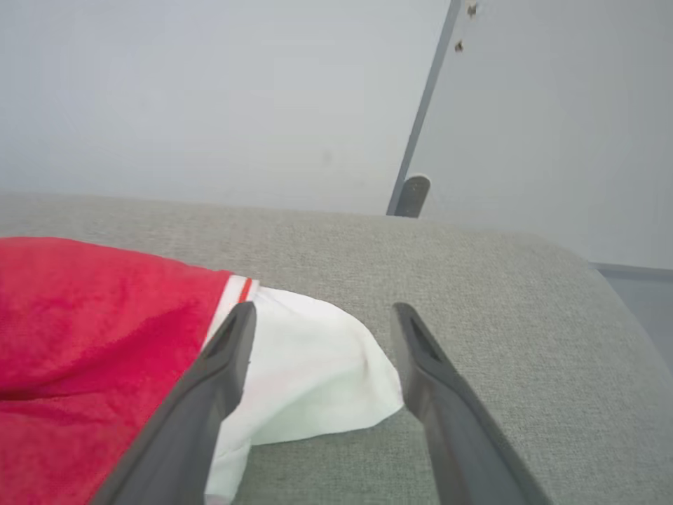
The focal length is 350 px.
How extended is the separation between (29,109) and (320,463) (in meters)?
0.525

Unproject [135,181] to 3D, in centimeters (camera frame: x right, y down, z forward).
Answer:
(-28.3, -10.1, 48.1)

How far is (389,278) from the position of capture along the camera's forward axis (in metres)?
0.251

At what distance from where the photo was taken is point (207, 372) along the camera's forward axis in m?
0.075

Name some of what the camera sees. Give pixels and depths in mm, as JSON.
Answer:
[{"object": "thin dark post", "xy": [418, 123], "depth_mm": 456}]

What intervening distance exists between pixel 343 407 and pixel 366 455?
0.080 ft

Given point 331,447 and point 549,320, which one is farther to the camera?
point 549,320

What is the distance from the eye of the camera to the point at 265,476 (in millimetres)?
148

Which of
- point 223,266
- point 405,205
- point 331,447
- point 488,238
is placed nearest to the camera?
point 331,447

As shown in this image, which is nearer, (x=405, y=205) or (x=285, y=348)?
(x=285, y=348)

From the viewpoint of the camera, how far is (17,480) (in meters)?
0.120

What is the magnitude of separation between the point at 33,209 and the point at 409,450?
12.95 inches

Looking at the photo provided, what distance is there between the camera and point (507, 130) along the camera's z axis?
514 millimetres

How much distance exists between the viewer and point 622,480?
170 millimetres

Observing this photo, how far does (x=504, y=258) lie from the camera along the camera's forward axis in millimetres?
287

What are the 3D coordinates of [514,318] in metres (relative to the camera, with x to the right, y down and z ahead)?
(0.122, 0.045, 0.240)

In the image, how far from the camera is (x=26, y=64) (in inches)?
14.79

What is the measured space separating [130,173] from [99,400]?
0.405 m
